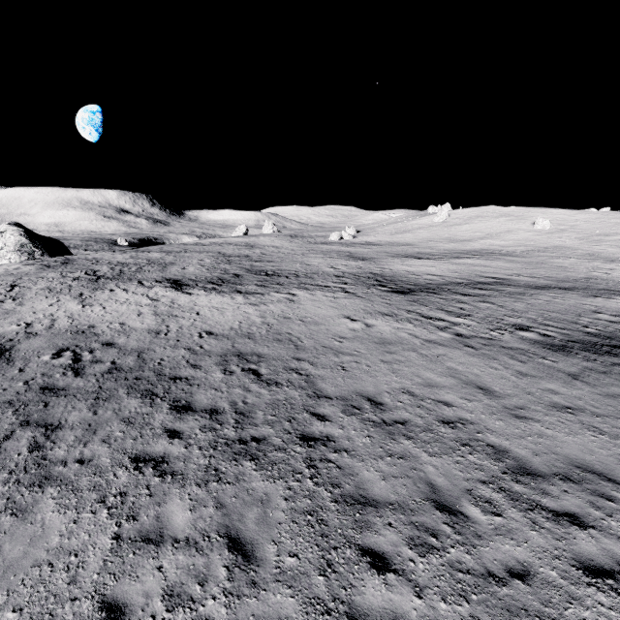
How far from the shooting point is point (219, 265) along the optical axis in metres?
39.8

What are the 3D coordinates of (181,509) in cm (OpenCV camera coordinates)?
(-258, 400, 623)

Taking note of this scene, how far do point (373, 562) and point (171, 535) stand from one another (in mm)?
3652

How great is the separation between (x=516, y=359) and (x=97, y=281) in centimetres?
3267

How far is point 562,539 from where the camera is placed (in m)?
5.73

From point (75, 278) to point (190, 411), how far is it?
1107 inches

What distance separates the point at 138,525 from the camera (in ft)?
19.3

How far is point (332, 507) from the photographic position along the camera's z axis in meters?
6.31

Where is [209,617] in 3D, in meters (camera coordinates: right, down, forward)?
(-1.47, 4.50, 4.53)

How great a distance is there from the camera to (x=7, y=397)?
32.8 ft

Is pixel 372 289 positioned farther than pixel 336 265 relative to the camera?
No

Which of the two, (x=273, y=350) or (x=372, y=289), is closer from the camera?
(x=273, y=350)

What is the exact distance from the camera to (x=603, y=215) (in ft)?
218

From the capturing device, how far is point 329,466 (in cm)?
737

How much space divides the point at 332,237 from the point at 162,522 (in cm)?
7602

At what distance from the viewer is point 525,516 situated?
6160 millimetres

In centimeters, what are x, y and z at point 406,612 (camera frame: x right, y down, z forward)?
(144, 451, 462)

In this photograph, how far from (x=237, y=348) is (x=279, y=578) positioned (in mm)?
9879

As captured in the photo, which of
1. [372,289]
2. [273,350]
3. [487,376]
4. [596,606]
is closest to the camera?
[596,606]

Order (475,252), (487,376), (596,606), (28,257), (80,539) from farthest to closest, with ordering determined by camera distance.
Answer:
(475,252) → (28,257) → (487,376) → (80,539) → (596,606)

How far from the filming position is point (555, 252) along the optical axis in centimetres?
4866

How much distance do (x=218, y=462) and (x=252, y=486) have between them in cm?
117

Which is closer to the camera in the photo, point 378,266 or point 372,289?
point 372,289
